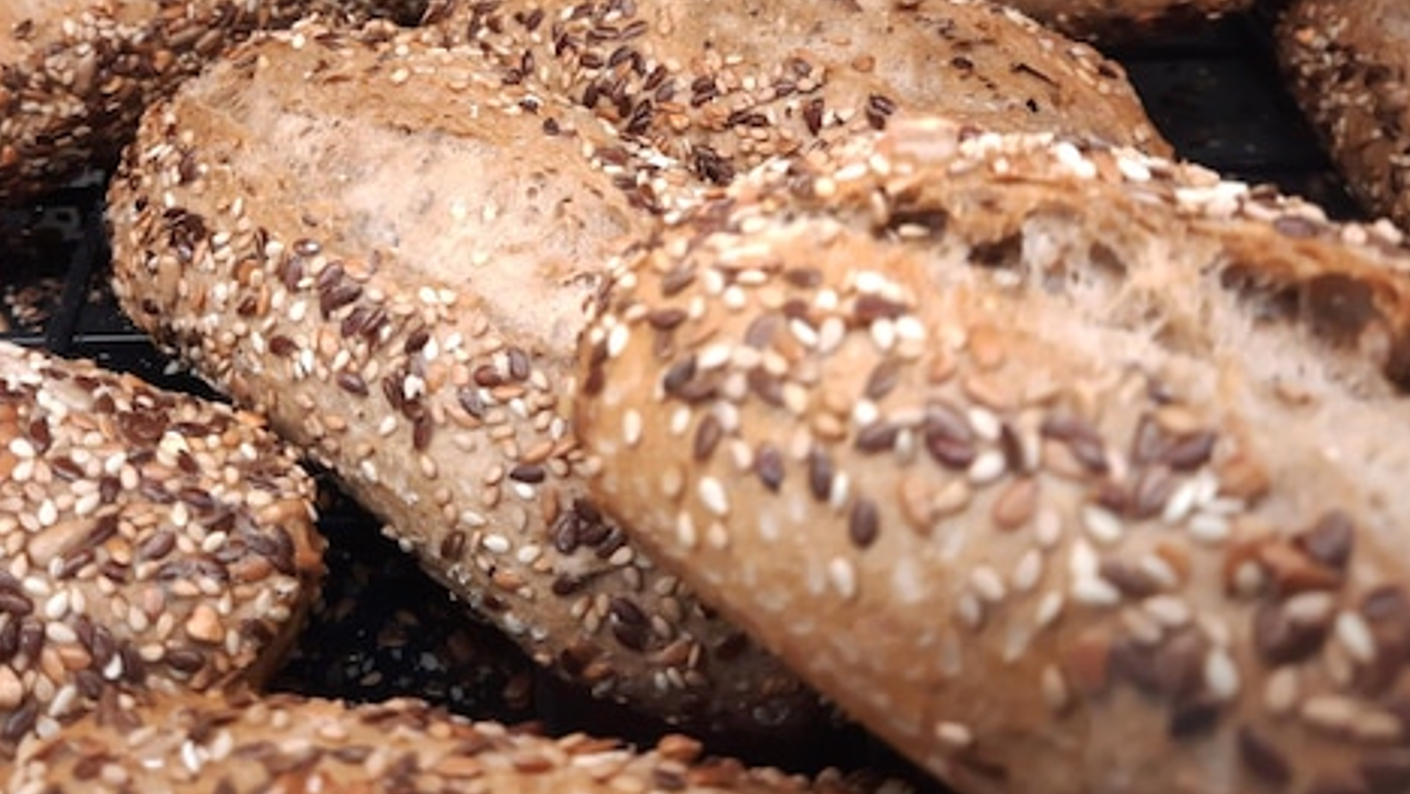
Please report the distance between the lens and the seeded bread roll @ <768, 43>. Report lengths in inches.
17.2 in
